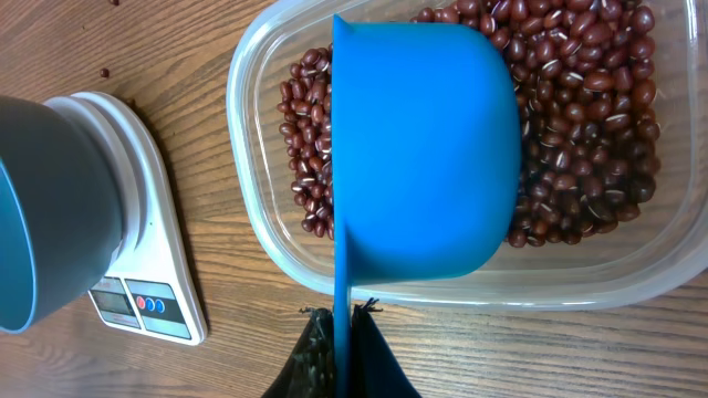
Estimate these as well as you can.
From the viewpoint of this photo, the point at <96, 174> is 23.8 cm away.
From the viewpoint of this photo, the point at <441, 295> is 12.7 cm away.
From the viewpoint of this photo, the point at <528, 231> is 13.0 cm away.
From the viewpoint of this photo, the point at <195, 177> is 27.6 cm away.
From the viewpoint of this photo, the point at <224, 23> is 23.2 cm away.
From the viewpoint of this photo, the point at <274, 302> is 26.5 cm away.
